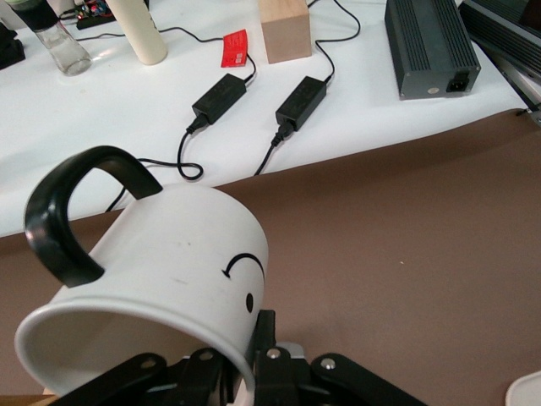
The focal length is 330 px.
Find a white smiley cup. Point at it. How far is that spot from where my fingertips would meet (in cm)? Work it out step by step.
Where the fingertips would meet: pixel (252, 330), depth ~ 16.4 cm
White smiley cup: pixel (170, 285), depth ~ 11.6 cm
Ahead = object depth - fingertip depth = 11.6 - 16.4 = -4.8 cm
Right of the fingertips ~ -2.6 cm
Down from the fingertips ~ -3.4 cm
Straight-line distance = sqrt(ahead**2 + right**2 + down**2) = sqrt((-4.8)**2 + (-2.6)**2 + (-3.4)**2) = 6.4 cm
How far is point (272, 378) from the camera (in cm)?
9.9
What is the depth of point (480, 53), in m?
0.622
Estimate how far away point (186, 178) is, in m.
0.562
